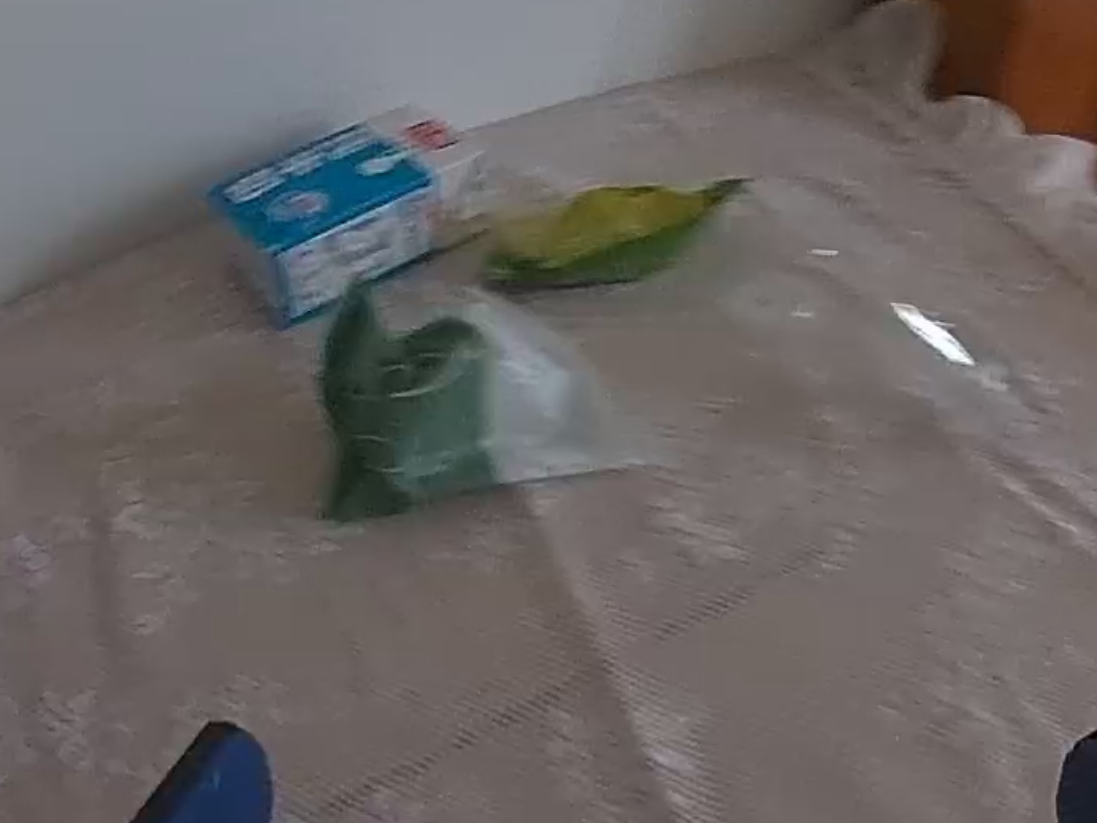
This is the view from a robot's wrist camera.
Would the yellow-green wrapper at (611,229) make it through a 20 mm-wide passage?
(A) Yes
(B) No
B
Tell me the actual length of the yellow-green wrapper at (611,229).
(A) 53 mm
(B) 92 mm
B
